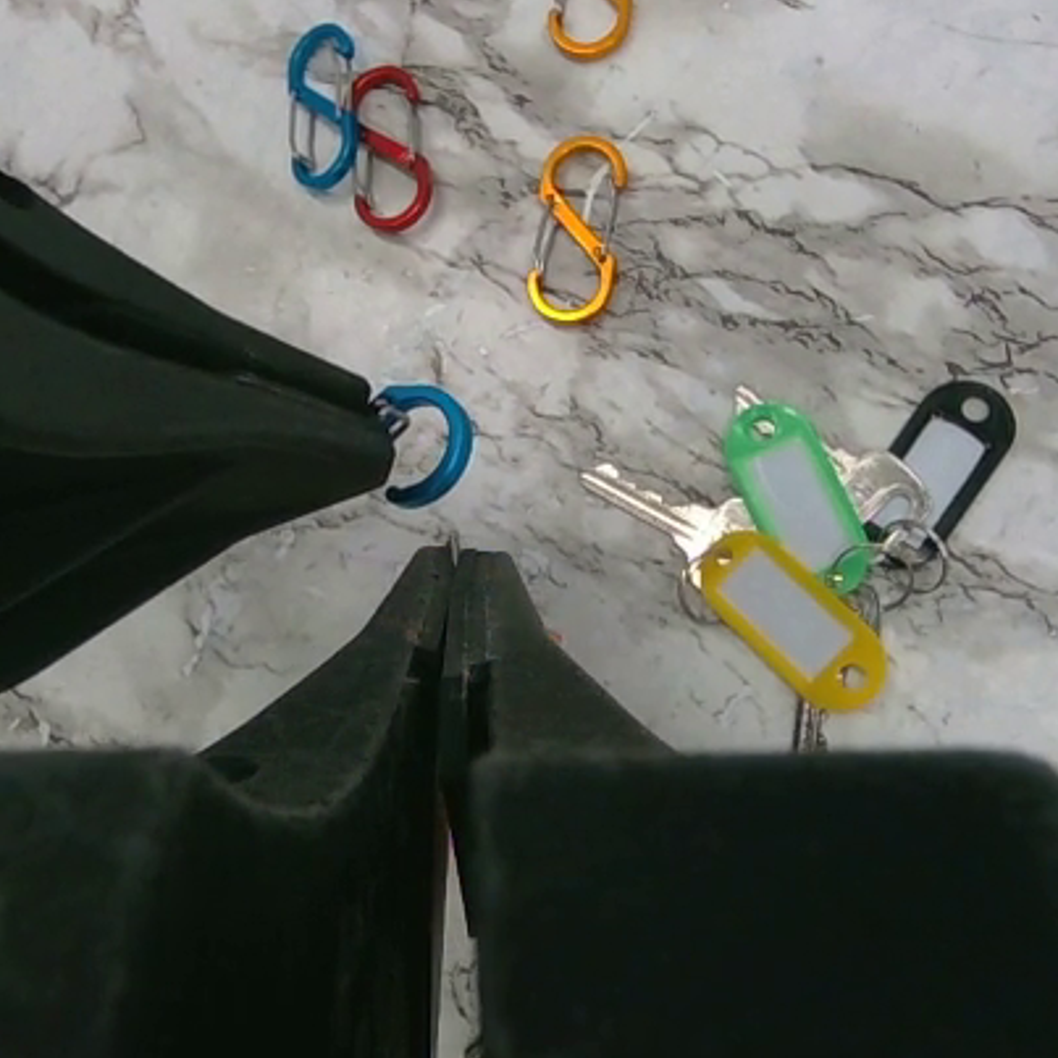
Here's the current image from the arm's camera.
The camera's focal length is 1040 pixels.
### What's the actual width across the yellow-tagged key? No need to be exact.
The yellow-tagged key: about 2 cm.

### Determine the physical width of the green tag. No need to be exact.
Around 2 cm across.

### What is the longest dimension of the yellow-tagged key? No need to be exact.
around 5 cm

### Along whichever side is longest, how long is the green tag? No need to be exact.
It measures roughly 5 cm.

### Which of these two is further from the camera: the red clip at 376,145, the green tag?
The red clip is deeper.

